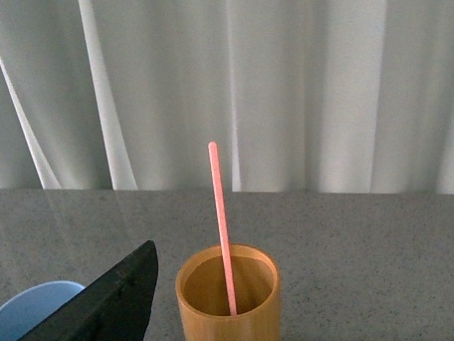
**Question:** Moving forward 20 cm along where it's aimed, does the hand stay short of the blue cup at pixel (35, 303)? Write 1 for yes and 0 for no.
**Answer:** 0

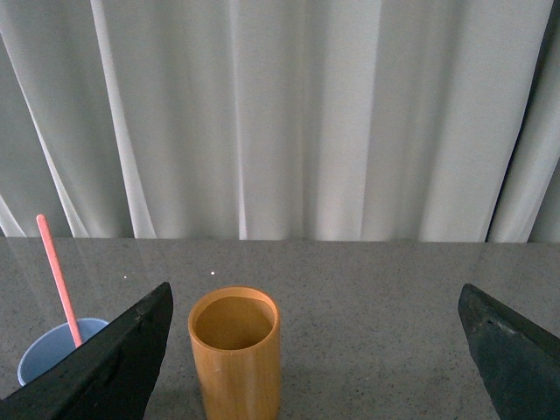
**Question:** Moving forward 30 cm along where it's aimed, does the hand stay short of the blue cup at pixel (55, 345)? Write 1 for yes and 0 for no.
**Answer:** 0

